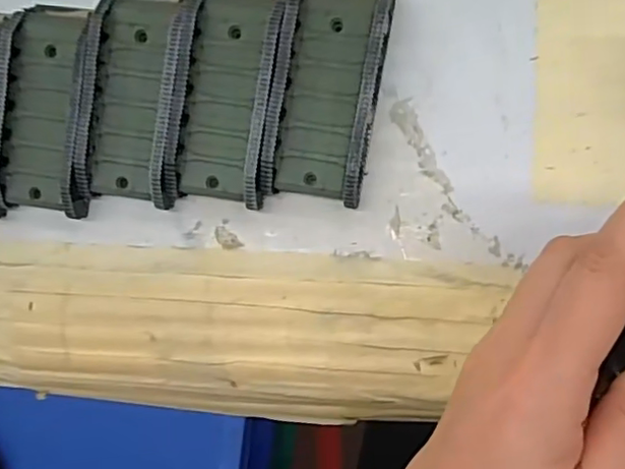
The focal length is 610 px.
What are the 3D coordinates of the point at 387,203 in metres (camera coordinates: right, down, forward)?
(0.034, -0.013, 0.271)

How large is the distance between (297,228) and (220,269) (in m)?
0.040

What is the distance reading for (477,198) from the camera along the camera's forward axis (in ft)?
0.861

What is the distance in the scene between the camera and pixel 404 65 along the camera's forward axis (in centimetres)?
27.6

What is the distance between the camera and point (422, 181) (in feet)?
0.881

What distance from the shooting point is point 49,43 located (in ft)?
0.996

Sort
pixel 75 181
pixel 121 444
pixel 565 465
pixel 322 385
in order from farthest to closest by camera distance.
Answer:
pixel 121 444 → pixel 75 181 → pixel 322 385 → pixel 565 465

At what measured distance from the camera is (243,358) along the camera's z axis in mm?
274

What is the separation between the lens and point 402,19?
0.279 metres

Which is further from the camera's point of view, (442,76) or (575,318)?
(442,76)

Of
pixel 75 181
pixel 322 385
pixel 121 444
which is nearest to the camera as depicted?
pixel 322 385

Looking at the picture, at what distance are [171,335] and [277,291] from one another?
55mm

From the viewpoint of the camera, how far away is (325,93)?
0.270 meters

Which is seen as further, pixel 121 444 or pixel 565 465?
pixel 121 444

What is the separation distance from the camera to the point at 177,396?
289 millimetres

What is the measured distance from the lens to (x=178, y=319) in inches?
11.08

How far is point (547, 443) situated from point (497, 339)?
37 millimetres

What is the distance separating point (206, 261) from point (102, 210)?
0.198ft

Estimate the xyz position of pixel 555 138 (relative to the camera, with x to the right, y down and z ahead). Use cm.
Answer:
(10.4, -4.0, 25.7)

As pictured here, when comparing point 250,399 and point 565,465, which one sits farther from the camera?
point 250,399

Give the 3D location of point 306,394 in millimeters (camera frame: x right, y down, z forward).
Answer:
(-3, 73, 269)

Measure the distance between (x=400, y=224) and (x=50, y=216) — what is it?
173 mm
